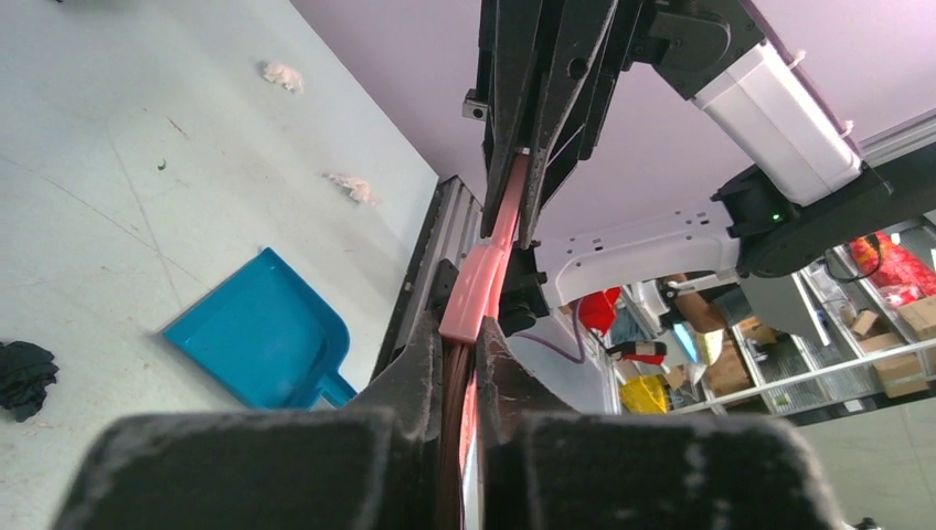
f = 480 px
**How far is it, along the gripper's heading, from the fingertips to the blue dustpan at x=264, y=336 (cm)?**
11.7 cm

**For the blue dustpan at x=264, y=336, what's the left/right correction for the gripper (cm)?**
16.3 cm left

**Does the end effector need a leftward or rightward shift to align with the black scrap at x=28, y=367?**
Left

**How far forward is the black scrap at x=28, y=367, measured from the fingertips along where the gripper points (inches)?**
1.4 in

